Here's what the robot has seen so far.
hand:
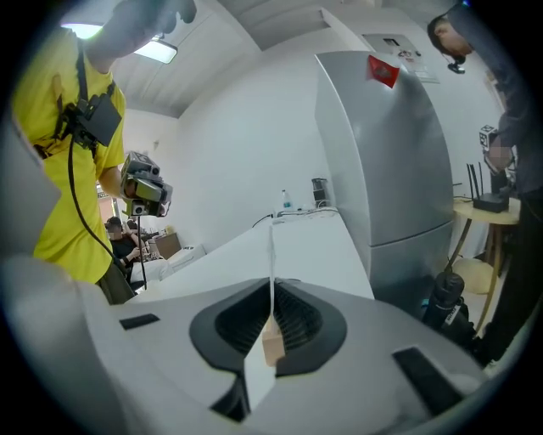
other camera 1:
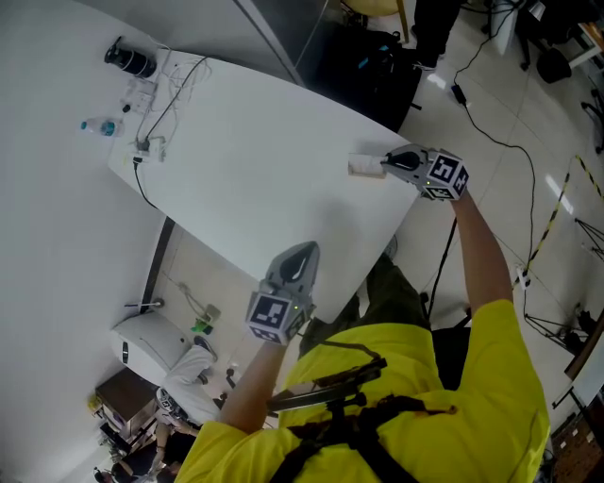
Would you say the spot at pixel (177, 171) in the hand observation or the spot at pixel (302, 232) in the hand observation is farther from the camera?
That would be the spot at pixel (177, 171) in the hand observation.

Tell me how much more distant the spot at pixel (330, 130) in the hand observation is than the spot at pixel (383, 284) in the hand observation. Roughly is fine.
Looks like 6 in.

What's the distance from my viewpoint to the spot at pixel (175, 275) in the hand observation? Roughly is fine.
The depth is 16 in.

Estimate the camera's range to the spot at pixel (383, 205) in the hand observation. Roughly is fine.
Estimated at 15 in.

